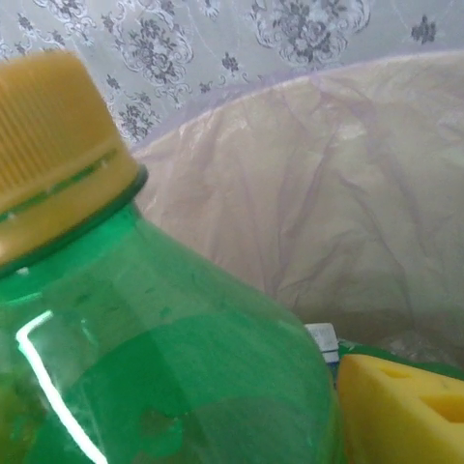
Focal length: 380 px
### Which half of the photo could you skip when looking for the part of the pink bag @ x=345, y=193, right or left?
left

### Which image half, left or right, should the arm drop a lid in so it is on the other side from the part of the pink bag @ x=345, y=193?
left

